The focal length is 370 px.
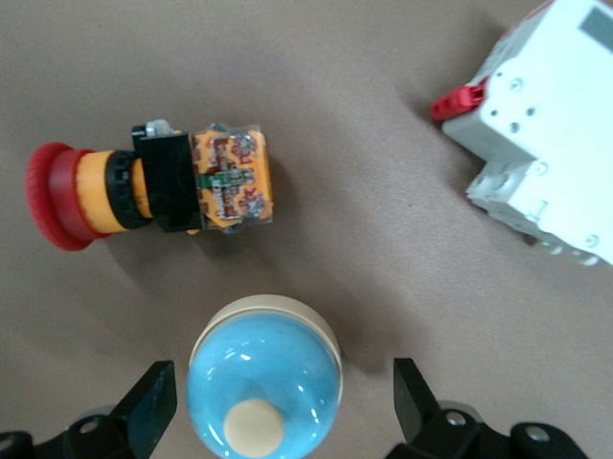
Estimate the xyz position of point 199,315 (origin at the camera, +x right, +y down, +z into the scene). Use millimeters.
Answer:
(-47, 36, 158)

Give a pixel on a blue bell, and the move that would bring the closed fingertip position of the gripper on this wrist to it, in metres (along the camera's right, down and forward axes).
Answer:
[263, 382], offset (-0.004, -0.010, -0.041)

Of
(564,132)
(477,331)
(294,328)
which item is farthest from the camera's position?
(477,331)

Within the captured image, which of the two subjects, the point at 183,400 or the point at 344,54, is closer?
the point at 344,54

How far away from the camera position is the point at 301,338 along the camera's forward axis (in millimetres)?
134

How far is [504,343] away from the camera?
0.517 feet

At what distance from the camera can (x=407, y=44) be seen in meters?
0.140

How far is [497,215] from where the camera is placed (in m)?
0.142

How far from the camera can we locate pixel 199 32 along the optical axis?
0.140 metres

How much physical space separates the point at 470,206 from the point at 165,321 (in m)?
0.136

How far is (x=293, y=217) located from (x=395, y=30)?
3.20 inches

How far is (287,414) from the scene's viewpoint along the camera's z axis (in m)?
0.123

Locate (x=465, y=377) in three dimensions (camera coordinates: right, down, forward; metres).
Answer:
(0.068, 0.064, 0.160)

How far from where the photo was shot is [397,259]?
153mm

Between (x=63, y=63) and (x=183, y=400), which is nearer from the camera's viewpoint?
(x=63, y=63)

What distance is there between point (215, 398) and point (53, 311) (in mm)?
89

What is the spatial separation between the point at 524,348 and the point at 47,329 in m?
0.207

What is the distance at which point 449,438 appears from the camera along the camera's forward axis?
9.6cm
